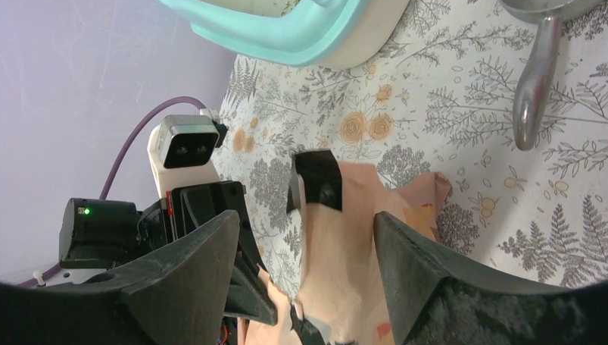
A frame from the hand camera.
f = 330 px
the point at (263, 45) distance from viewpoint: 38.4 cm
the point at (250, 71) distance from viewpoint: 61.3 cm
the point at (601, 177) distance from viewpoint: 21.9 cm
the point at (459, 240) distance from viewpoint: 28.5 cm
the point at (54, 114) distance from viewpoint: 57.6 cm
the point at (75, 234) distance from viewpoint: 27.4 cm
